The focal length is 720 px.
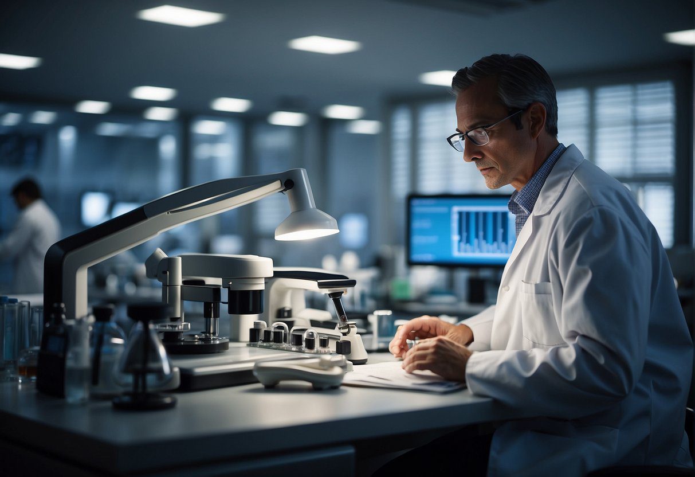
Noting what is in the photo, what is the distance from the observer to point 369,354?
2113mm

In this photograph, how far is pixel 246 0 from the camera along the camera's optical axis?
14.6 ft

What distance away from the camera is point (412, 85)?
23.6 feet

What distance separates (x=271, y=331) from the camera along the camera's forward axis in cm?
181

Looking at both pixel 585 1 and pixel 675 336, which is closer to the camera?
pixel 675 336

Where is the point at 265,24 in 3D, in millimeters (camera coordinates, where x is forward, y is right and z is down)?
(4988, -567, -1480)

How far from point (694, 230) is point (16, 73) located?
657 cm

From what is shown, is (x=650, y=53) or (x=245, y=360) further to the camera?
(x=650, y=53)

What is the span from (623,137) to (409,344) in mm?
5071

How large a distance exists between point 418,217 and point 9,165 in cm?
529

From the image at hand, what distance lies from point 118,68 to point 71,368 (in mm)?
5452

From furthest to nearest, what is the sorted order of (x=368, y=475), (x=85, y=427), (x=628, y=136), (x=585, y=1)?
(x=628, y=136), (x=585, y=1), (x=368, y=475), (x=85, y=427)

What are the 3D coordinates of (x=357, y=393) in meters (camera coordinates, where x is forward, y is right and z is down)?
(1.48, 0.02, 0.32)

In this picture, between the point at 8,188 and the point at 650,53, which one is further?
the point at 8,188

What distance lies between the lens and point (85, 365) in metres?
1.39

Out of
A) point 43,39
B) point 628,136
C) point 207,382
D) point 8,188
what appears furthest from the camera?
point 8,188

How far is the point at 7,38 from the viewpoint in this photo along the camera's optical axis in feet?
17.7

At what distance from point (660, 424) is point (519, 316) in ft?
1.23

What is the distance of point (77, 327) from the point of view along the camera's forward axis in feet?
4.66

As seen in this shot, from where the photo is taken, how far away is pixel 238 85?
7070 millimetres

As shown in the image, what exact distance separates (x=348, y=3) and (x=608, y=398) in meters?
3.60

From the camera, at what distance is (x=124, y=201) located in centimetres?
838

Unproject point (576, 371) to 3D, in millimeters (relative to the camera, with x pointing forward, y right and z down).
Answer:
(1373, 436, 253)
